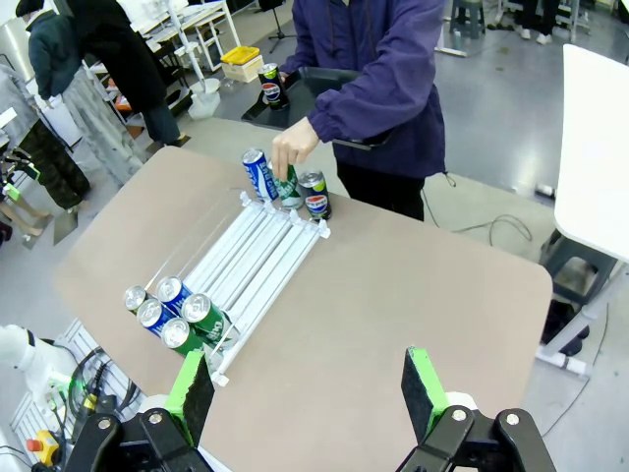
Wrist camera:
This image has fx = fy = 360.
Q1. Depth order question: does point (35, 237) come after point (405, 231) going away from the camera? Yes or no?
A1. Yes.

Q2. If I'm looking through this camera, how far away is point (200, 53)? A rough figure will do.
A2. 335 centimetres.

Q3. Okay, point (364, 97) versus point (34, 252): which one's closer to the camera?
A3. Point (364, 97).

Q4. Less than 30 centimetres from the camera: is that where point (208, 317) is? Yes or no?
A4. No.

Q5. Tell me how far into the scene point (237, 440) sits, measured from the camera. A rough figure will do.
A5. 54 centimetres.

